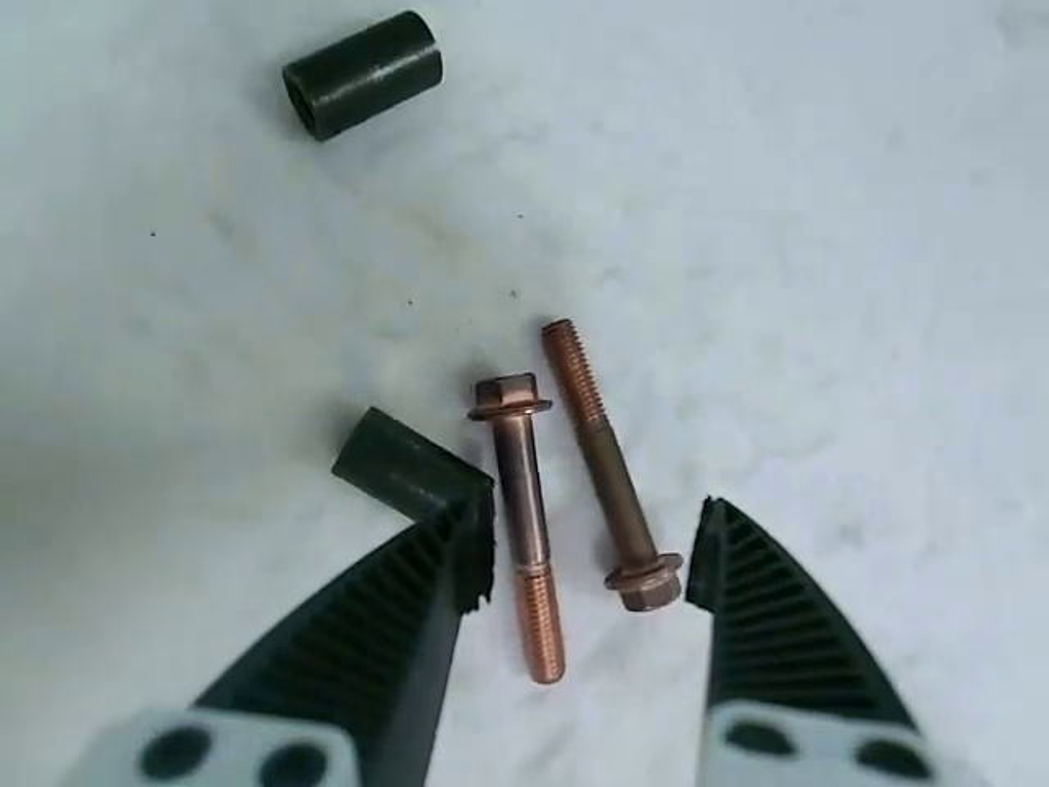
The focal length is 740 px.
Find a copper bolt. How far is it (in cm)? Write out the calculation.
Pixel: (508, 400)
Edges: (507, 378), (523, 646)
Apparent span = sqrt((523 - 507)^2 + (646 - 378)^2) = 268 px
Actual span: about 6.7 cm
Distance = focal length * actual span / apparent span = 740 * 6.7 / 268 = 18.5 cm
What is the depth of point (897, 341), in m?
0.229
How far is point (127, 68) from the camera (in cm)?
17.1
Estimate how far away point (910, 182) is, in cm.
24.0
